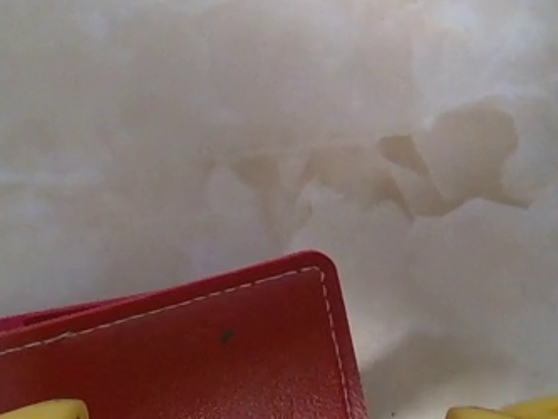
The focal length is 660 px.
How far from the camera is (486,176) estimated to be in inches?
6.60

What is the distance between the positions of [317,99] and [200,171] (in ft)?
0.105

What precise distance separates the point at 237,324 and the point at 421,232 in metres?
0.060

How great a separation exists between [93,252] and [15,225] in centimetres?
1.6

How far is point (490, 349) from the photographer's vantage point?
6.69 inches

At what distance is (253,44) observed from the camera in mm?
145

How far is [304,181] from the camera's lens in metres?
0.150

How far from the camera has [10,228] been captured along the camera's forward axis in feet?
0.421

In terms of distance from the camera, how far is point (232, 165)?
0.144 metres

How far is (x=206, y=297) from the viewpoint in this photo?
0.120 metres

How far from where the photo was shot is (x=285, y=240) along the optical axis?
14.9cm

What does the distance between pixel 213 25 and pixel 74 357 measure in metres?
0.074

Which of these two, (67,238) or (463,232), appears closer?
(67,238)

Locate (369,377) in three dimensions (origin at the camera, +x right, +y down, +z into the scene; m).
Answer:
(0.021, 0.040, 0.158)

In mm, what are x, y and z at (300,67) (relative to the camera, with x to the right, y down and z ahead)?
(5, -32, 149)

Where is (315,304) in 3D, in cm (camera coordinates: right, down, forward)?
(0.7, 1.8, 12.8)

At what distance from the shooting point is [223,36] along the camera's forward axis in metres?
0.142

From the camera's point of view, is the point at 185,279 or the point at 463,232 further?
the point at 463,232

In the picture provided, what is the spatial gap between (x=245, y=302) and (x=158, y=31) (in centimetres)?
6.0

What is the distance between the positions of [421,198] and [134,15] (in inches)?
3.11

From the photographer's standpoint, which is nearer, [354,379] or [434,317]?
[354,379]
